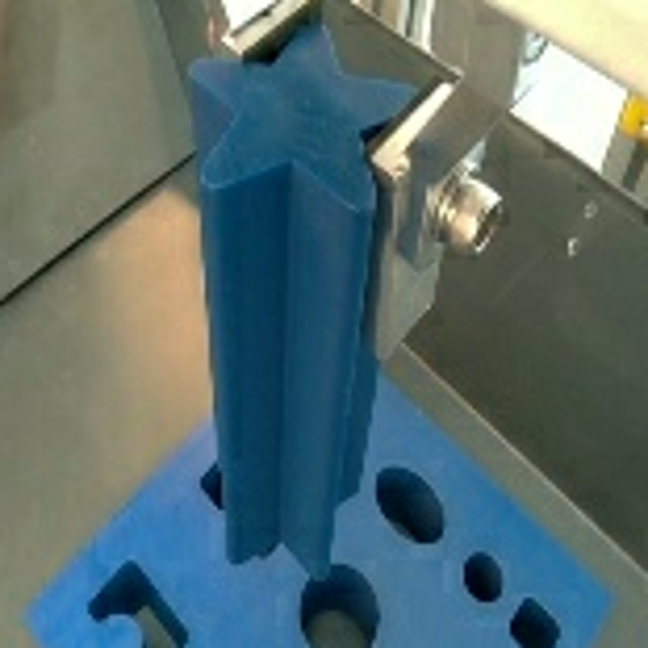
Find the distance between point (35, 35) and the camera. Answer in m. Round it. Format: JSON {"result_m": 0.52}
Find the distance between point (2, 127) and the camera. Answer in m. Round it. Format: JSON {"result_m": 0.50}
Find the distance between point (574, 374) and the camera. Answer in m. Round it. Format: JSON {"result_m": 0.41}
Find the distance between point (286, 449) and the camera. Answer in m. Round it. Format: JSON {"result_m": 0.15}
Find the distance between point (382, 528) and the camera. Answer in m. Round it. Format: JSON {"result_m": 0.37}
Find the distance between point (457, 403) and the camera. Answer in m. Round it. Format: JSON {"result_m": 0.48}
